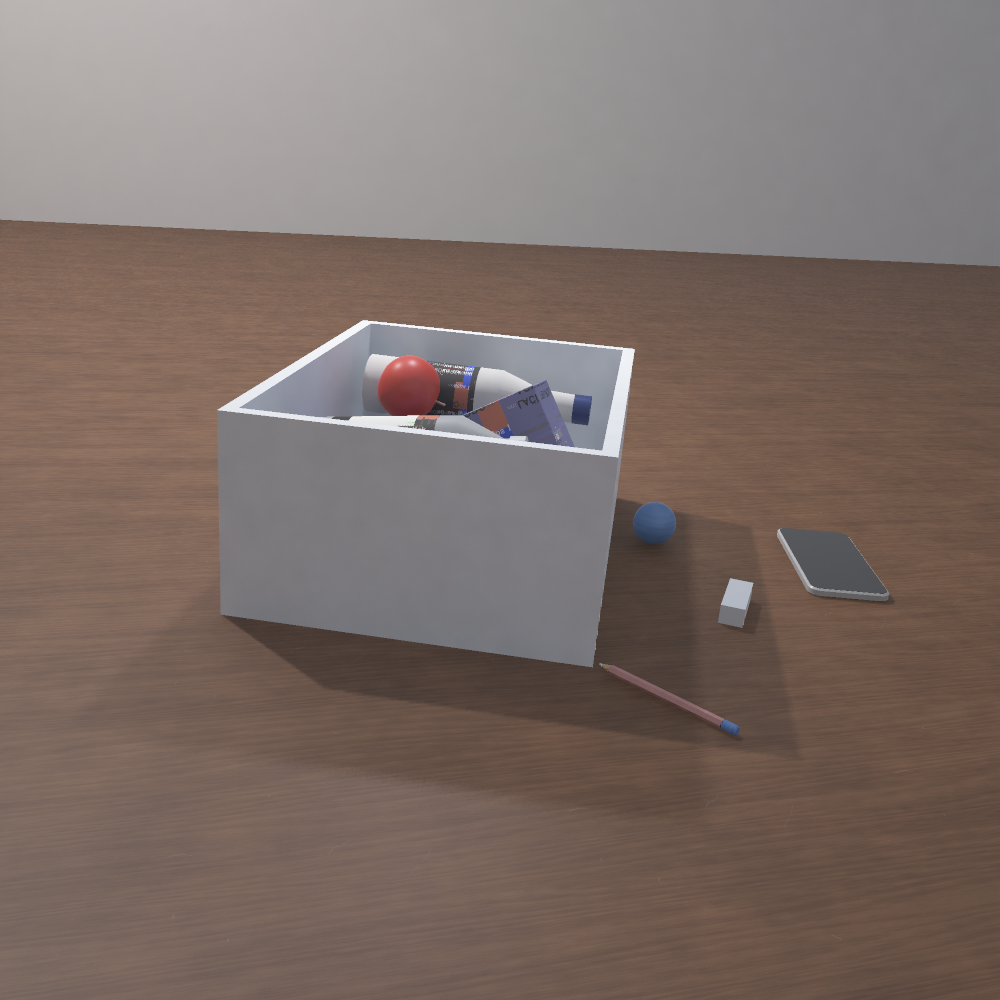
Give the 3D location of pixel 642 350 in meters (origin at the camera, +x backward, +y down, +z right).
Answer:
(-1.972, -0.283, 0.270)

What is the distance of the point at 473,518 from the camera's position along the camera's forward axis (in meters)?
0.775

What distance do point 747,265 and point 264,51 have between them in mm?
1654

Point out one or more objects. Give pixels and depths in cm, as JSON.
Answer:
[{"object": "ball", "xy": [654, 523], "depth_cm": 102.4}, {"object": "phone", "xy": [831, 565], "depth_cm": 101.1}]

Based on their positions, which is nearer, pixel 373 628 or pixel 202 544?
pixel 373 628

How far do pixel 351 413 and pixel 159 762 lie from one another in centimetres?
52.8

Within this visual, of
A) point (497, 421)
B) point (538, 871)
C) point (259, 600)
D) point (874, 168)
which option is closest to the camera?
point (538, 871)

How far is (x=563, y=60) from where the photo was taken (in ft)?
10.983

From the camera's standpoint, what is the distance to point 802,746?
719 mm

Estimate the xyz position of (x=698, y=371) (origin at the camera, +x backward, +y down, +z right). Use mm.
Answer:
(-1835, -227, 350)

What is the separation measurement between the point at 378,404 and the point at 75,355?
2.493ft

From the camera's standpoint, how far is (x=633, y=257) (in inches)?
133.91

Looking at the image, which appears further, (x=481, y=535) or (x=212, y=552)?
(x=212, y=552)

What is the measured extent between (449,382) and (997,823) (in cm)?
62.6

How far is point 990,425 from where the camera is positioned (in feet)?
5.337

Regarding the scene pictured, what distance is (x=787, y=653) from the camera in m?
0.848

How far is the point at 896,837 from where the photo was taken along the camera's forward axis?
0.631 metres

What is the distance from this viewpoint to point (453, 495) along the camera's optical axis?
77.1cm
